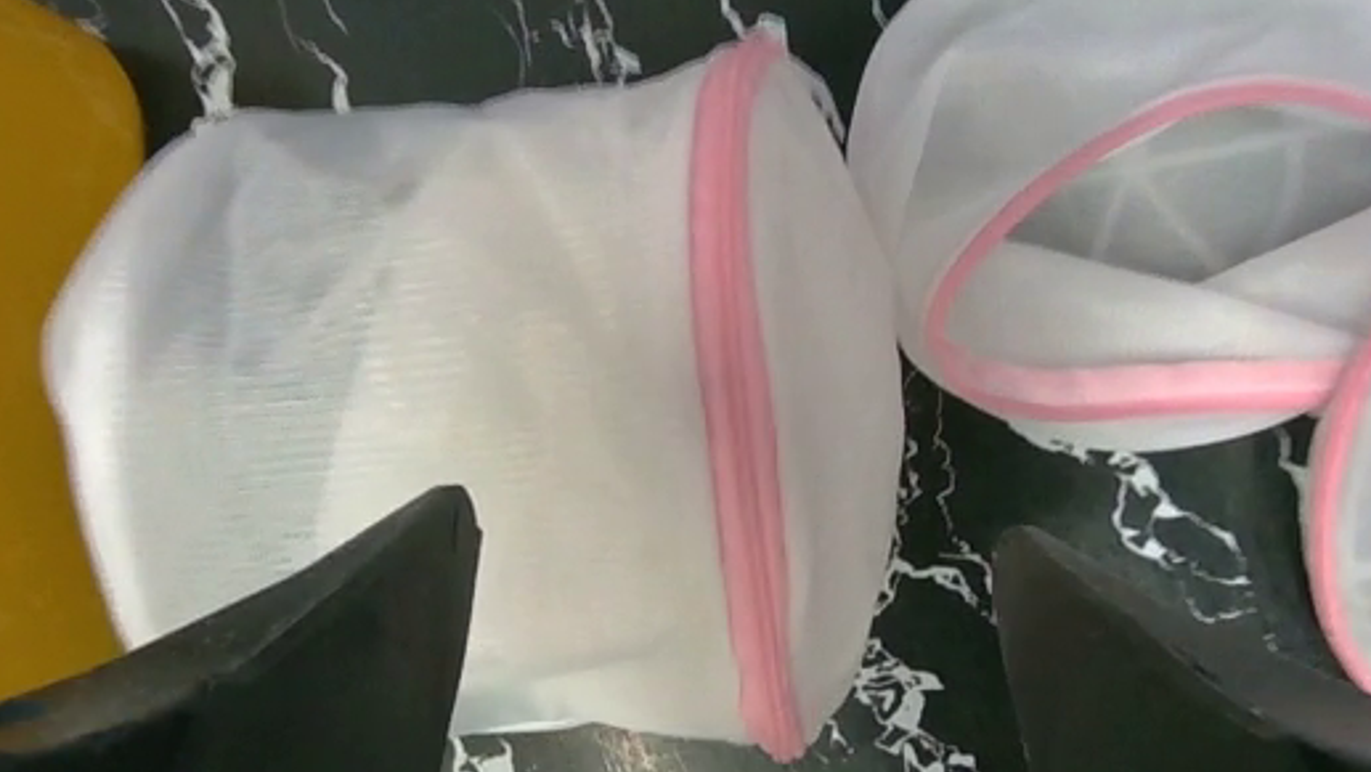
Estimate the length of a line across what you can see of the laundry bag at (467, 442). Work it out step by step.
Actual size: about 17.3 cm
Edges: (78, 501), (899, 377)
Apparent size = sqrt((899 - 78)^2 + (501 - 377)^2) = 830 px
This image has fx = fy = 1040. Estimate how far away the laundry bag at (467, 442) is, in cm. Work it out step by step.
Depth = focal length * actual size / apparent size = 1040 * 17.3 / 830 = 21.7 cm
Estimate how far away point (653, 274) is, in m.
0.198
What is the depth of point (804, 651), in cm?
21.3
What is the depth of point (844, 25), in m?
0.316
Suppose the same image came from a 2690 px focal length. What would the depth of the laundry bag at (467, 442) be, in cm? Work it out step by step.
Depth = focal length * actual size / apparent size = 2690 * 17.3 / 830 = 56.1 cm
